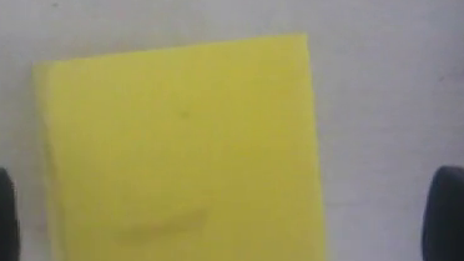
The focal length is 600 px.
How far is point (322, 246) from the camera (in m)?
0.139
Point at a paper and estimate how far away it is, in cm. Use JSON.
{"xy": [182, 166], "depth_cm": 12.8}
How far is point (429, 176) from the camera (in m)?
0.224
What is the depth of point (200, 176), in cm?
12.9
